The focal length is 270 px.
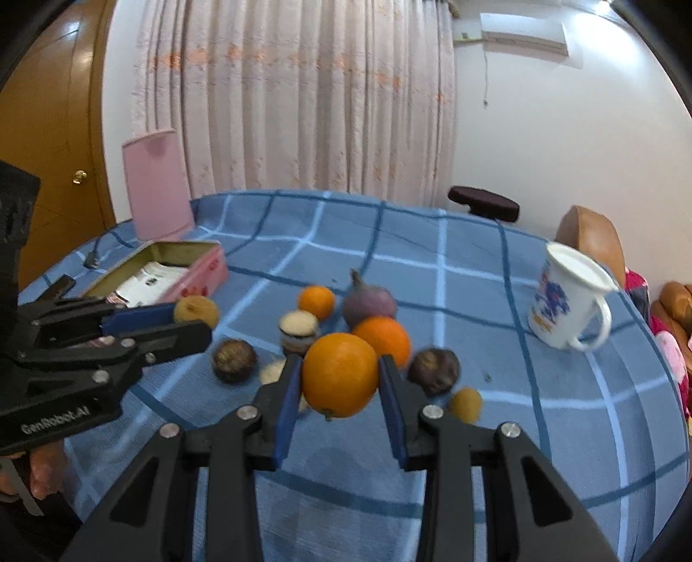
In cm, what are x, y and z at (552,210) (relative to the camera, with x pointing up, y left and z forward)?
(75.4, -189.0, 166.2)

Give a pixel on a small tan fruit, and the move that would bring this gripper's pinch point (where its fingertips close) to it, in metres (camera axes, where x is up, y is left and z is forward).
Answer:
(466, 404), offset (-0.041, -0.090, 0.032)

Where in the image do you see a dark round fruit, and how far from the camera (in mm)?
[234,360], 193 mm

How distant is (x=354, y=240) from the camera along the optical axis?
1.331ft

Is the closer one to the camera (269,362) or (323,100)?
(269,362)

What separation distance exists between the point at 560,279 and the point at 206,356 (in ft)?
1.170

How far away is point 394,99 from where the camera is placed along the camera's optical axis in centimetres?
143.0

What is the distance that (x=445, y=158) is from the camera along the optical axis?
2064 millimetres

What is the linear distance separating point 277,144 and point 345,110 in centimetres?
46.1

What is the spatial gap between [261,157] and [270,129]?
0.159 meters

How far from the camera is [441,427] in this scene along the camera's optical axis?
2.68 inches

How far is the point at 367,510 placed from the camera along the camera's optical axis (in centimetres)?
11.9

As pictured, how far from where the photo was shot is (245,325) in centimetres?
25.4

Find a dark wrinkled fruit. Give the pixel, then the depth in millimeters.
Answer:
[434, 372], 182 millimeters

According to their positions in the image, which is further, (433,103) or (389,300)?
(433,103)

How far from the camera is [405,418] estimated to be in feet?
0.244

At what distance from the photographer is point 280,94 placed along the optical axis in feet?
3.303

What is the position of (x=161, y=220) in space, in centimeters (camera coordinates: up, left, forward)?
(14.8, 34.3, 41.7)

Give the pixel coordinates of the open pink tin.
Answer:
(173, 276)

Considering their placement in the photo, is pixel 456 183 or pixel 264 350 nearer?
pixel 264 350

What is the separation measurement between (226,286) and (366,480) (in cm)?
26.9
